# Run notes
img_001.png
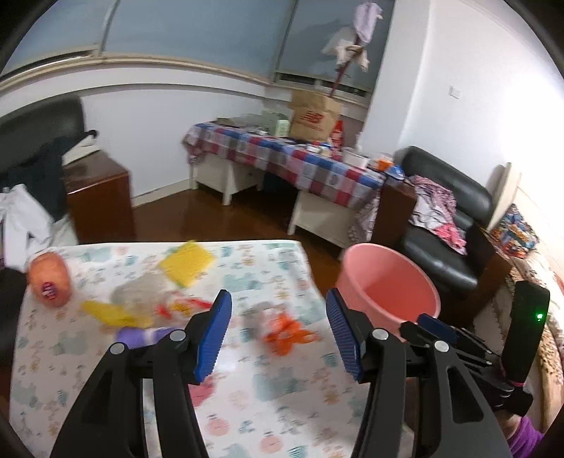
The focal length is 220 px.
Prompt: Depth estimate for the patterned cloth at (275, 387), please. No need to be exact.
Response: 0.21 meters

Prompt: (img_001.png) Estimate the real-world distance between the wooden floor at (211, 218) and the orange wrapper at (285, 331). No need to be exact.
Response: 1.21 meters

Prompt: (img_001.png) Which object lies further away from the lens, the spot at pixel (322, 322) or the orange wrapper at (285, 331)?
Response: the spot at pixel (322, 322)

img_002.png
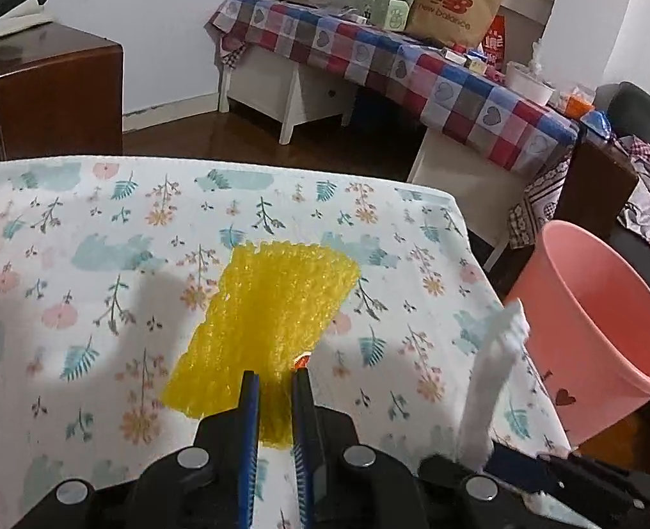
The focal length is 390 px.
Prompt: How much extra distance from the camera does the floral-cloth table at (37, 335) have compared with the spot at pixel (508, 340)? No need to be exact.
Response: 0.04 meters

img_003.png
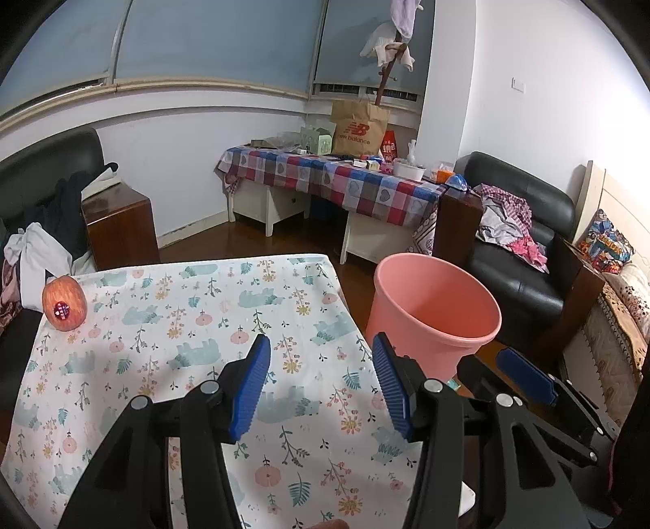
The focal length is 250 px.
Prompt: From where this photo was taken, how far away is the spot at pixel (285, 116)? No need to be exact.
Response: 1.66 meters

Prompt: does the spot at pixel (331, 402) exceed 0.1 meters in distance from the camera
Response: yes

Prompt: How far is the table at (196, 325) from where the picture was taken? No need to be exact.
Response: 0.29 meters

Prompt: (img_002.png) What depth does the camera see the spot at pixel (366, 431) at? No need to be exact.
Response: 0.20 meters

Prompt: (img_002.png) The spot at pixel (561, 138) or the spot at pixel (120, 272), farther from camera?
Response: the spot at pixel (561, 138)

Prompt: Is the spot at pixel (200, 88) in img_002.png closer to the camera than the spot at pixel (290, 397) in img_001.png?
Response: no

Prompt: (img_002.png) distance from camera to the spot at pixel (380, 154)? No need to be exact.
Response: 1.61 meters

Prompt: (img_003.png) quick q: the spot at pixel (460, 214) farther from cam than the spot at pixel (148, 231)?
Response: yes

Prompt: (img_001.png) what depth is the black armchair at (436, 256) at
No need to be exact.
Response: 0.87 meters

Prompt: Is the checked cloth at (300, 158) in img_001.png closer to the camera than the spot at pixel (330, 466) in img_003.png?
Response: no

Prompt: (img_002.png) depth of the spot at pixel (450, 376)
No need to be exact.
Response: 0.24 meters

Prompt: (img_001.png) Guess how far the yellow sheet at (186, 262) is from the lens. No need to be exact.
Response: 0.31 meters

